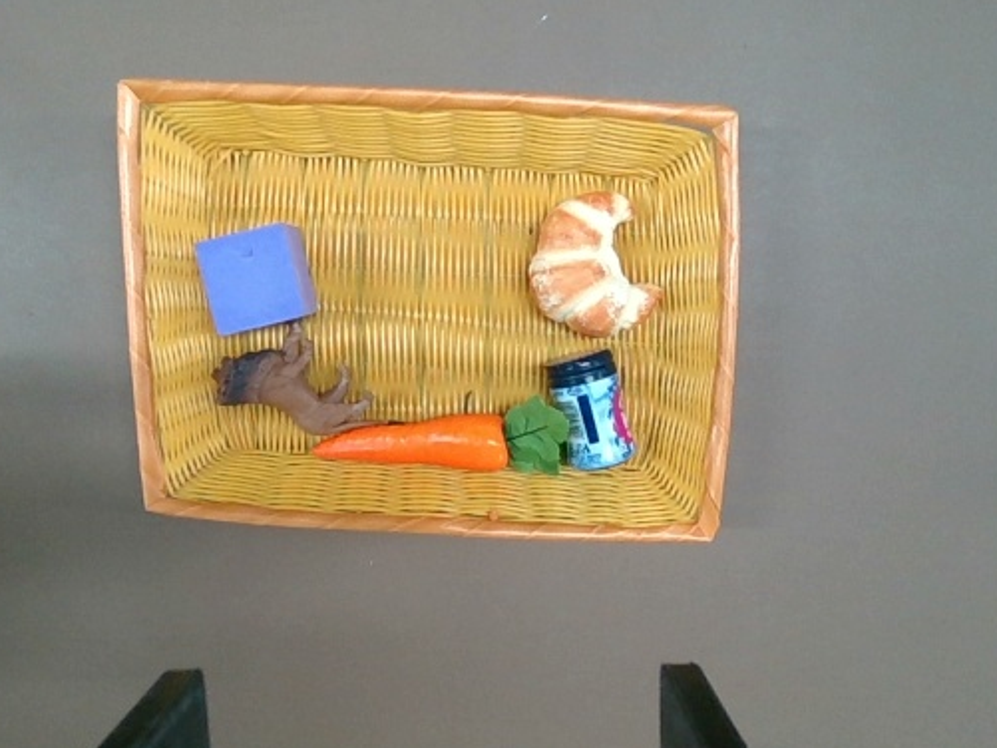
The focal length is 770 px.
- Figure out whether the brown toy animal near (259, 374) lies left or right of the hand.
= left
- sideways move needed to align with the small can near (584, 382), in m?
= 0.08 right
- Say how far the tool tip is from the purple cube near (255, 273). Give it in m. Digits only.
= 0.39
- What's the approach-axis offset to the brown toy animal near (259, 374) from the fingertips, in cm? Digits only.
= 38
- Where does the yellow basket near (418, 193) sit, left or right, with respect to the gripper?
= left
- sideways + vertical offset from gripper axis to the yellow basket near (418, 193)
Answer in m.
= 0.03 left, 0.16 up
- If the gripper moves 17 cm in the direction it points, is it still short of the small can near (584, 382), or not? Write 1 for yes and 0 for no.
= 1
